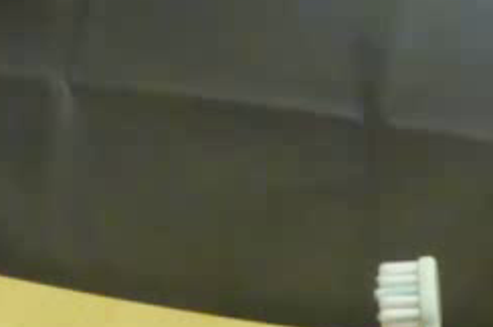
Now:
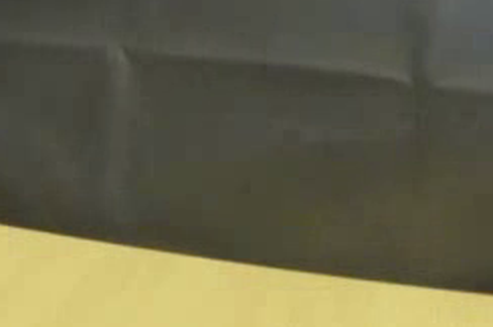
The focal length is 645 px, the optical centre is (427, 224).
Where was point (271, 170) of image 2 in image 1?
[219, 209]
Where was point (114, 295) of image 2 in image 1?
out of view
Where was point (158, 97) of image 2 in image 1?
[103, 131]
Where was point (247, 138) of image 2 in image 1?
[194, 175]
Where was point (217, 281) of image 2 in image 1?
out of view
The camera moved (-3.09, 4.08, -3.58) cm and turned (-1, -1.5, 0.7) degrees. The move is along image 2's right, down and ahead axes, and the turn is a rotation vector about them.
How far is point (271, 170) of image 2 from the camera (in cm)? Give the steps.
Match in image 1: (219, 209)
Lens distortion: too large to triangulate
Estimated depth ≈ 70.4 cm
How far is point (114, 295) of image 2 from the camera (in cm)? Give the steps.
Match in image 1: out of view, so can't triangulate
Estimated depth ≈ 51.2 cm
